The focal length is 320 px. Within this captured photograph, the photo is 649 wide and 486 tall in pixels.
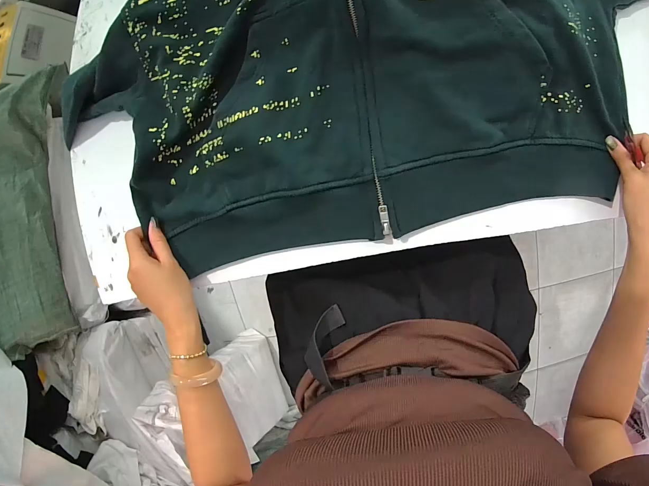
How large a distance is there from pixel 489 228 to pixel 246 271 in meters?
0.268

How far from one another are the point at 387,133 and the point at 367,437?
267mm

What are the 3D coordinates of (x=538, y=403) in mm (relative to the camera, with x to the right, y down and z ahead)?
(969, 762, 1130)

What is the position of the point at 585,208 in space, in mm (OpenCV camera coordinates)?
(286, -43, 272)

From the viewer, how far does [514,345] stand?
0.340 m

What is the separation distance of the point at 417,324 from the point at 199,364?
0.242 m

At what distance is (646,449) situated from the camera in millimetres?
513

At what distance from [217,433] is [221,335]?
1.057 m

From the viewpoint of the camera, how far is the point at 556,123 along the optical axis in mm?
250

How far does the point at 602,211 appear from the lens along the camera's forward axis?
10.58 inches

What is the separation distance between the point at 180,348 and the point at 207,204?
0.156 m

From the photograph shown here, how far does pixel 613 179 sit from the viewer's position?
24.9 cm

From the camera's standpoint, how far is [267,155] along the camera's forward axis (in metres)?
0.313

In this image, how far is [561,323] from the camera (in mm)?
1034

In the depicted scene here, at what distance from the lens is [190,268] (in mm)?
360

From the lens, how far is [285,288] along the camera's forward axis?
0.428 m

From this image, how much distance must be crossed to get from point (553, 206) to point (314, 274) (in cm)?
28.3

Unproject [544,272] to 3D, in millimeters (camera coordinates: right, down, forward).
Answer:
(832, 108, 1026)
